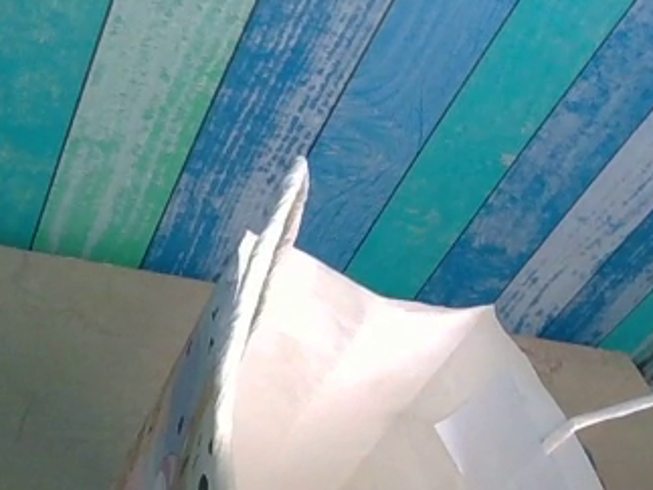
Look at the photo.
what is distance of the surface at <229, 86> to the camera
That's 59.2 cm.
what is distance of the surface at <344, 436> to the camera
That's 35.1 cm.
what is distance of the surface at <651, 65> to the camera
That's 70.1 cm.
